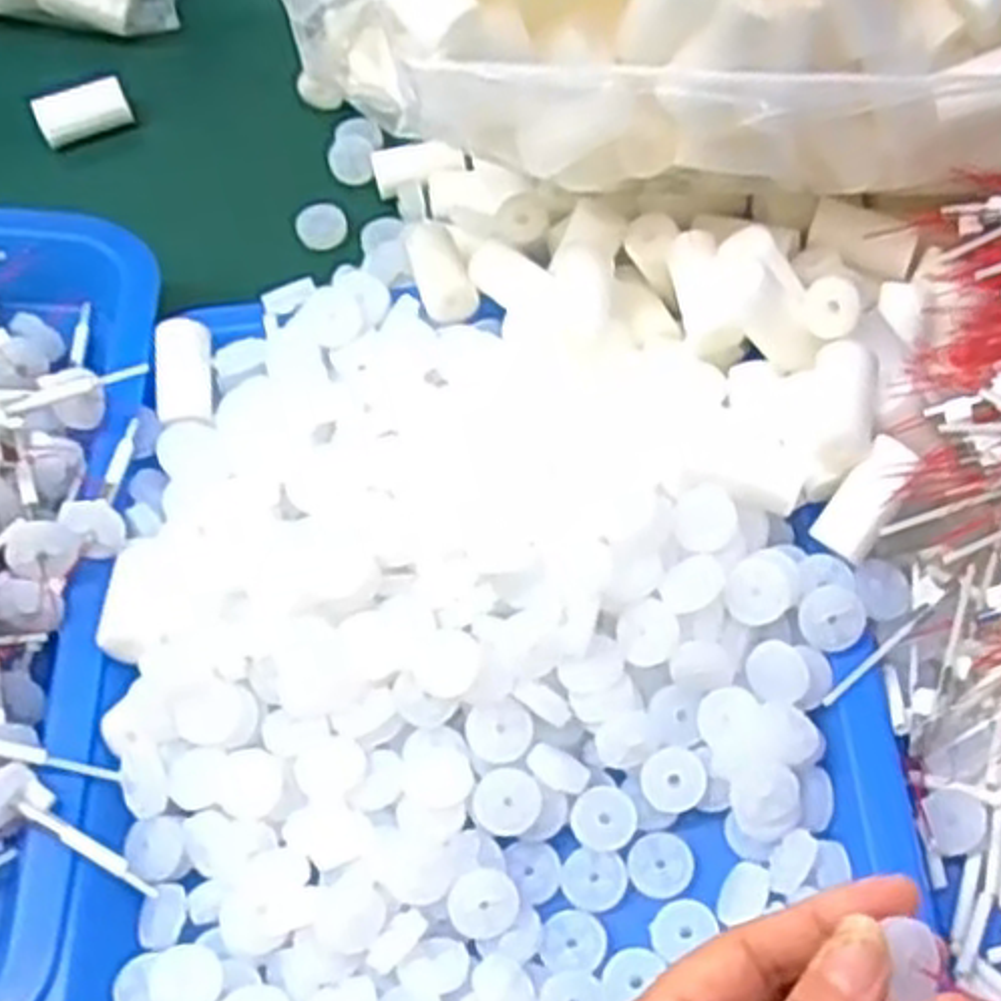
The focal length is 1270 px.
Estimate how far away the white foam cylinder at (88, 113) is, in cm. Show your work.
Edges: (37, 127), (127, 97)
Actual size ≈ 4.4 cm
Size in the image = √((127 - 37)² + (127 - 97)²) = 95 px
Depth = focal length × actual size / size in the image = 1270 × 4.4 / 95 = 58.8 cm
